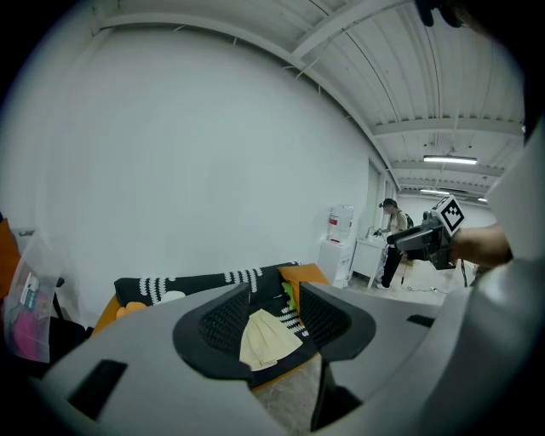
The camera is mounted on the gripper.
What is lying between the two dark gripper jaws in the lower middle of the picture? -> It is a cream-coloured piece of clothing or cloth.
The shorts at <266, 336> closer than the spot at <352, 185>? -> Yes.
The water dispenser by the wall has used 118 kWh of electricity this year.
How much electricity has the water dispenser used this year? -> 118 kWh
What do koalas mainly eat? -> Koalas mainly eat eucalyptus leaves.
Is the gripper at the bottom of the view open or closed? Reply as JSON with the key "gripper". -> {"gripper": "open"}
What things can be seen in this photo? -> There is a sofa with a black and white cover, a cream garment, a clear plastic bag, a water dispenser, a white table, a person, ceiling lights and a hand-held device with a square marker.
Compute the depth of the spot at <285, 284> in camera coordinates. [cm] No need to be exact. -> 109 cm.
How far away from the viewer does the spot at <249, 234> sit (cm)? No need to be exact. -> 103 cm.
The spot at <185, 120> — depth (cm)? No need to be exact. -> 66 cm.
